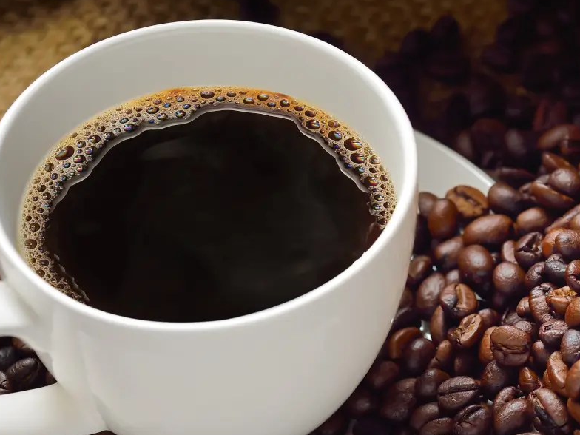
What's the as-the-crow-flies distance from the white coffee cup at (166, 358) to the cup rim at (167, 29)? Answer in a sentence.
They're about 78 millimeters apart.

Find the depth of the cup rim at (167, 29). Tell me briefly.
Estimated at 351 millimeters.

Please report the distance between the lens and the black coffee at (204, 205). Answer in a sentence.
The camera is 356 millimeters from the black coffee at (204, 205).

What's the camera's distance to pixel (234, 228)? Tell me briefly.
353 millimeters or so.

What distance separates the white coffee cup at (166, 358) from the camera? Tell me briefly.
Somewhere near 309 millimeters.

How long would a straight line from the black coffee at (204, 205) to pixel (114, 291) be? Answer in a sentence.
My estimate is 30 millimeters.

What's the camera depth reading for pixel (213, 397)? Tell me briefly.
322 millimeters or so.

